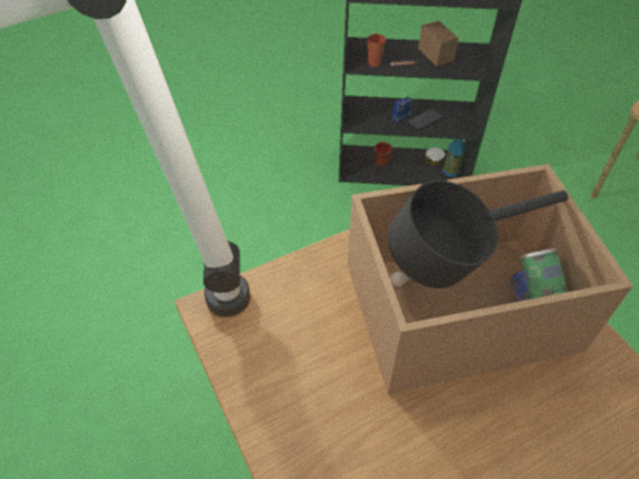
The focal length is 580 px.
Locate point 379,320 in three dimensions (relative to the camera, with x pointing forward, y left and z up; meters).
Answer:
(1.031, -0.107, -0.143)

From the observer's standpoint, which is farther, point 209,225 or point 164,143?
point 209,225

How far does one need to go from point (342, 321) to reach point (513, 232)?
43.3 cm

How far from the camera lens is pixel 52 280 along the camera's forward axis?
2190 mm

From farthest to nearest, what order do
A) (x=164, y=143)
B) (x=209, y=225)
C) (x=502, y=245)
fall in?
(x=502, y=245) → (x=209, y=225) → (x=164, y=143)

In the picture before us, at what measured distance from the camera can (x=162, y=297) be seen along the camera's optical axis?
2.142 meters

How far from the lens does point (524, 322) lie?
968 millimetres

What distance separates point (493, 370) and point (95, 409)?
1.333 meters

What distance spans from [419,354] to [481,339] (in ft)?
0.353

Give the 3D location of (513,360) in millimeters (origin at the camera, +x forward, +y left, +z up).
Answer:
(1078, -360, -224)

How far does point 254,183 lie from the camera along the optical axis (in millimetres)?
2525

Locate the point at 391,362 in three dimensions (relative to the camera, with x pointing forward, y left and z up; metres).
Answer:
(0.992, -0.124, -0.210)

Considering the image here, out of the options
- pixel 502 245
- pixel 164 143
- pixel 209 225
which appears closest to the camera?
pixel 164 143

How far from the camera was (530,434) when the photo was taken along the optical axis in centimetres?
101.9

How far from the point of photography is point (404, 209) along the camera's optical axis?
99.6 centimetres

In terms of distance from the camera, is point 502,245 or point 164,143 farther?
point 502,245

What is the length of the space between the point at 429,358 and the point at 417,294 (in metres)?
0.230

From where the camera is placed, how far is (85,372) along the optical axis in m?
1.950

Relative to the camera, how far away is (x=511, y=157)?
2.639m

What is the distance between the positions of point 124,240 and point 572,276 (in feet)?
5.736

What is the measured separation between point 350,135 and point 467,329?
190.2cm

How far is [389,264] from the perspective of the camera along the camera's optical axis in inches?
49.35
